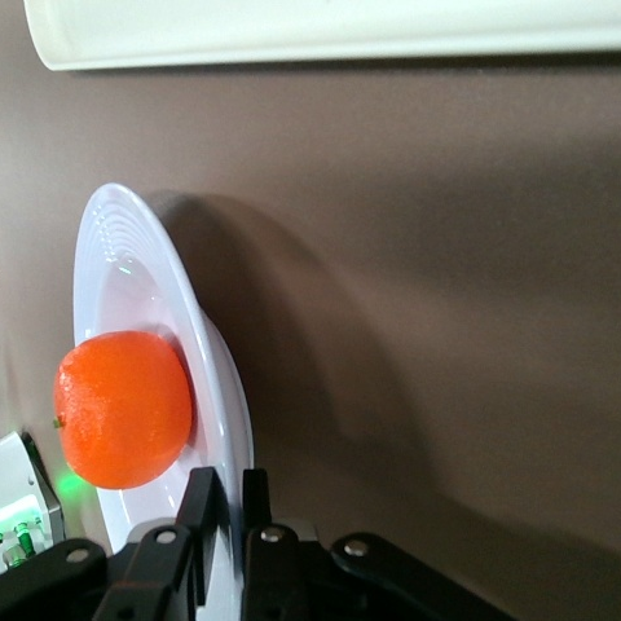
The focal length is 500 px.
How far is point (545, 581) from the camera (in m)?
0.129
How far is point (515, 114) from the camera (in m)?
0.109
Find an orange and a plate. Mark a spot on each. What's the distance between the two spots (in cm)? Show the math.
Orange: at (122, 387), depth ~ 20.3 cm
Plate: at (133, 285), depth ~ 23.2 cm
Gap in the image plane ~ 4.3 cm
Depth gap = 23.2 - 20.3 = 2.9 cm
Total distance = sqrt(gap in the image plane**2 + depth gap**2) = sqrt(4.3**2 + 2.9**2) = 5.2 cm
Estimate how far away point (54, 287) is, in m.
0.424
